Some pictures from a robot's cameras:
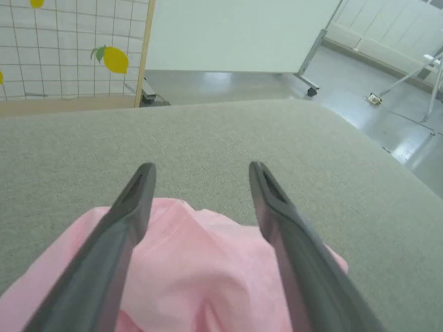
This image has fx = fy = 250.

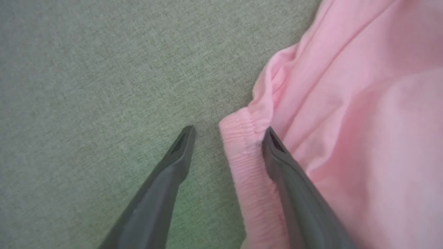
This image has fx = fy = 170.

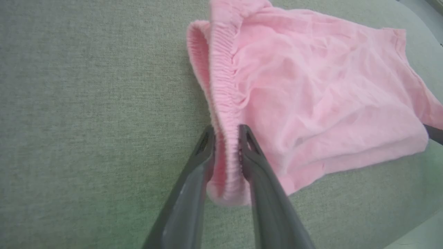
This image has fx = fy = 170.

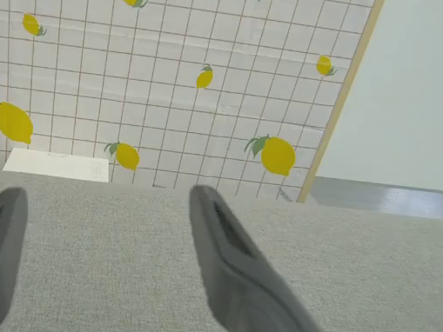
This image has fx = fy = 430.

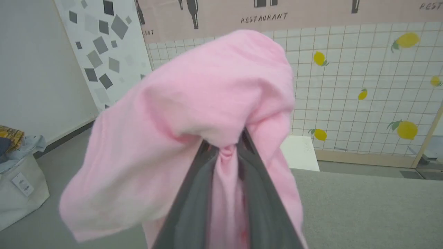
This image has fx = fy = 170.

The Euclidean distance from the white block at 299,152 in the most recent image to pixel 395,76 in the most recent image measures 45.4 centimeters.
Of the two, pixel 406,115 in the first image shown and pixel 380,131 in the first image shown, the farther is pixel 406,115 in the first image shown.
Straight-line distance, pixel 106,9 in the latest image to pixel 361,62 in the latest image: 113.8 centimeters.
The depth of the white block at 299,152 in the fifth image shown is 72.1 centimeters.
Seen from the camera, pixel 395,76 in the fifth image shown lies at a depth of 59.9 centimeters.
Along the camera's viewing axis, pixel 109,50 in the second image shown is 10.7 centimeters out.
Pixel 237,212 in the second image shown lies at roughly 9.8 centimeters from the camera.
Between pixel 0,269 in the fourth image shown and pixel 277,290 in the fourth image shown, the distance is 5.4 centimeters.
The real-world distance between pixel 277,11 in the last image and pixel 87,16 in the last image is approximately 92.8 centimeters.
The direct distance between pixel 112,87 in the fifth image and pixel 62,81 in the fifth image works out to 65.6 centimeters.
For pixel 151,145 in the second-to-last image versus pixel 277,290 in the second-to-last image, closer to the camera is pixel 277,290 in the second-to-last image.
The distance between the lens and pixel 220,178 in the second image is 9.9 centimeters.
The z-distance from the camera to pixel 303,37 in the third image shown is 16.6 centimeters.
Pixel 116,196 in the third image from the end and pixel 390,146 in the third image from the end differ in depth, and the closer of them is pixel 116,196 in the third image from the end.
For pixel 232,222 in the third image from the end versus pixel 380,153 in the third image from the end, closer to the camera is pixel 232,222 in the third image from the end.
